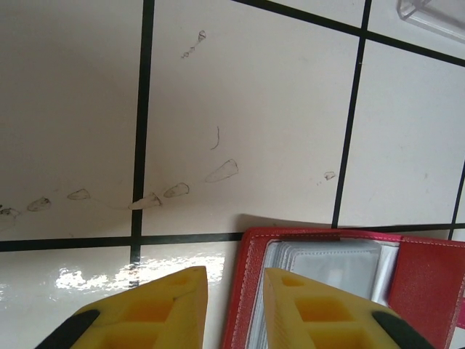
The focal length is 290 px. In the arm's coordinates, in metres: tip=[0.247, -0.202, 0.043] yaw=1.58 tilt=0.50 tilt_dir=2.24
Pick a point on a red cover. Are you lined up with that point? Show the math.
Red cover: pixel (426, 289)
Going straight down, the gripper lands at: (203, 242)
Gap right in the image ~ 0.133 m
Gap up in the image ~ -0.044 m
Image right, in the arm's axes = (cos(yaw), sin(yaw)) = (cos(1.58), sin(1.58)) = (-0.009, 1.000)
Image up, in the arm's axes = (-sin(yaw), cos(yaw)) = (-1.000, -0.009)
Move = gap right * image right + gap up * image up = 0.133 * (-0.009, 1.000) + (-0.044) * (-1.000, -0.009) = (0.043, 0.133) m
New position = tip + move = (0.247, -0.202) + (0.043, 0.133) = (0.290, -0.069) m
Distance to move = sqrt(0.043**2 + 0.133**2) = 0.140 m
Lined up (within 0.02 m)? 0.140 >= 0.02, so no
